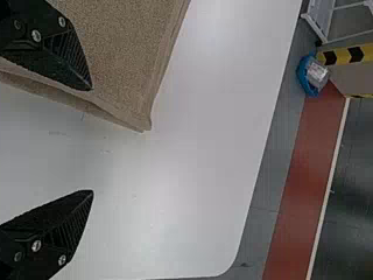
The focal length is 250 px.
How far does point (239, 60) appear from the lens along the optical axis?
384 millimetres

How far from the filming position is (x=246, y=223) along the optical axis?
5.853 feet

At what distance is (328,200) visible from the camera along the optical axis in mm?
2695

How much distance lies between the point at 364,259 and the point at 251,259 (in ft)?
10.025

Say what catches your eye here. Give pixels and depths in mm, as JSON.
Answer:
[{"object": "towel", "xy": [122, 53], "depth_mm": 257}]

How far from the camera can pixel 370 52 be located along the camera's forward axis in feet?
6.174

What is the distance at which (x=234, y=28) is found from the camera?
1.222ft

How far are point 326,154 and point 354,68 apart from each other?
34.60 inches

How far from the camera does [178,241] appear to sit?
0.338 metres

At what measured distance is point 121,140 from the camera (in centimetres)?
27.6

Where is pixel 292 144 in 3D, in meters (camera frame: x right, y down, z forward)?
(0.884, 0.034, 2.093)

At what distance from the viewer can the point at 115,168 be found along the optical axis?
0.902 ft

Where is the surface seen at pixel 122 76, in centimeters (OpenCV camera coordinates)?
(-6.5, -6.5, 25.9)

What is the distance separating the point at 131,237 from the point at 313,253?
286.3 centimetres

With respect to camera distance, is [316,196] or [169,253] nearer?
[169,253]

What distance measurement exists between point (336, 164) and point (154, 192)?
2960 mm

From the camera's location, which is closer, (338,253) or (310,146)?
(310,146)
